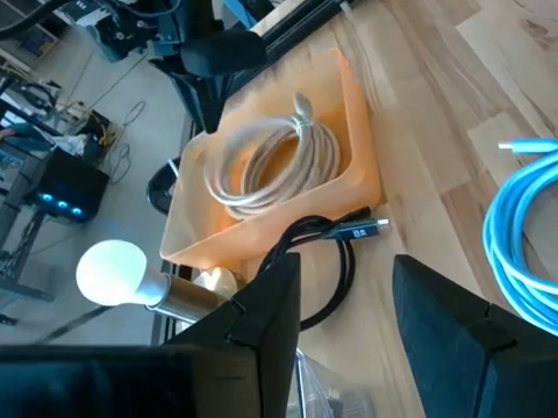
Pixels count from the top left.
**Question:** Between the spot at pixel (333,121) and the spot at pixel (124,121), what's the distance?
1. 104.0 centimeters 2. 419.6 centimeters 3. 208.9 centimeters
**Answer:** 2. 419.6 centimeters

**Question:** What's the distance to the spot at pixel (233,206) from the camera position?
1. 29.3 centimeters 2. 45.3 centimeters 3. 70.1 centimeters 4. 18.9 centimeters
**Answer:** 2. 45.3 centimeters

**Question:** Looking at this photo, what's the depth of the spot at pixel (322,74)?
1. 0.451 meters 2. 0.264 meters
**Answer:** 1. 0.451 meters

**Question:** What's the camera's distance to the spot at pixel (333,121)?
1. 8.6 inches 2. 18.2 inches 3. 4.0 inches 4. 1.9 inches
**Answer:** 2. 18.2 inches

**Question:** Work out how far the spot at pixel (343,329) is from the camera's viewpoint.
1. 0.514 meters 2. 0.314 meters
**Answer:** 2. 0.314 meters

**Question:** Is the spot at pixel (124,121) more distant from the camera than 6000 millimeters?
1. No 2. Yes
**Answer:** 1. No

